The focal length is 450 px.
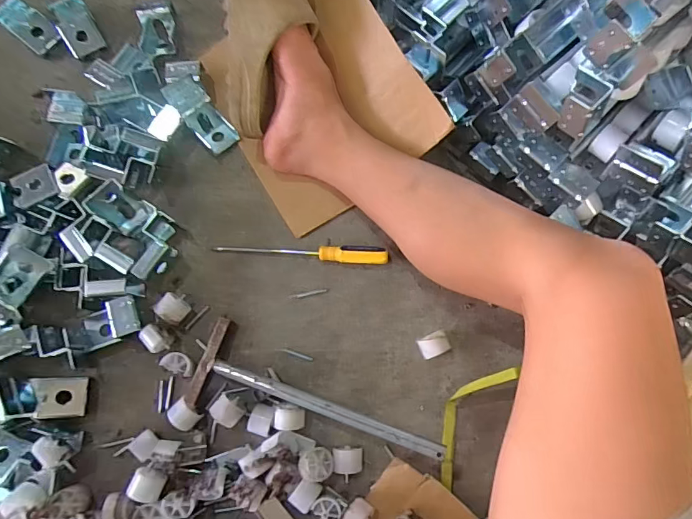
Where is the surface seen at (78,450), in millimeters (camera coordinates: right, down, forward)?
(-310, 224, 554)

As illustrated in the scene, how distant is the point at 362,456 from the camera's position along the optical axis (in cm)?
53.6

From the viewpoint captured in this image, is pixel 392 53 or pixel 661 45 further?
pixel 392 53

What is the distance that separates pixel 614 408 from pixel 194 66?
62.3cm

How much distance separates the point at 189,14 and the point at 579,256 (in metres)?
0.630

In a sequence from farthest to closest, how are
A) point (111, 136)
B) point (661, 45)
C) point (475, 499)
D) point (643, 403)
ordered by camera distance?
point (111, 136), point (475, 499), point (661, 45), point (643, 403)

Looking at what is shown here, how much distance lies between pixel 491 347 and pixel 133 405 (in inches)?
17.57

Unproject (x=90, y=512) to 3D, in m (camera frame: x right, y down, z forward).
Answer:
(-0.278, 0.277, 0.519)

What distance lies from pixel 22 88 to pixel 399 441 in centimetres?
70.3

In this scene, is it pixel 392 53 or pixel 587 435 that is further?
pixel 392 53

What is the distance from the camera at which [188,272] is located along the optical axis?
0.593 m

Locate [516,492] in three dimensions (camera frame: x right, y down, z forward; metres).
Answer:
(0.159, 0.217, 0.408)

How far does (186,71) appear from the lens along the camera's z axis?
61.3 centimetres

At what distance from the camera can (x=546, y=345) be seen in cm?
40.4

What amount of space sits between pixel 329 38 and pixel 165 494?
579 millimetres

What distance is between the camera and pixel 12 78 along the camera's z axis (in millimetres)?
679

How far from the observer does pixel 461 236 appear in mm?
462

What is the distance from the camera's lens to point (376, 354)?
0.563 meters

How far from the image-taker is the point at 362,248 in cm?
57.2

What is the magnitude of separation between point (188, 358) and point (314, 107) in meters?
0.337

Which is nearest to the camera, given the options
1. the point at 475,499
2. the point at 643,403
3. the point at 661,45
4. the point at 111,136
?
the point at 643,403

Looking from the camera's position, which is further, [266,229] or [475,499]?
[266,229]

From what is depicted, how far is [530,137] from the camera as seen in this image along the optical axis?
1.540ft
